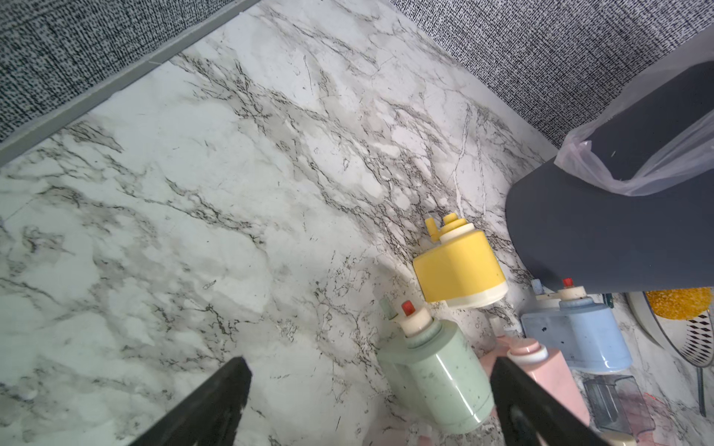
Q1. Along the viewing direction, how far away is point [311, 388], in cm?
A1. 21.1 cm

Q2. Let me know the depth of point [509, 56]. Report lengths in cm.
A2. 45.6 cm

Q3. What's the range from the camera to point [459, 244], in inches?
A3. 8.9 in

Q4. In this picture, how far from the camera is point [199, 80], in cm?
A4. 25.3 cm

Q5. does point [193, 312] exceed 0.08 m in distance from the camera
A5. yes

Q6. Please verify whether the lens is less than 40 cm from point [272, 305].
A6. yes

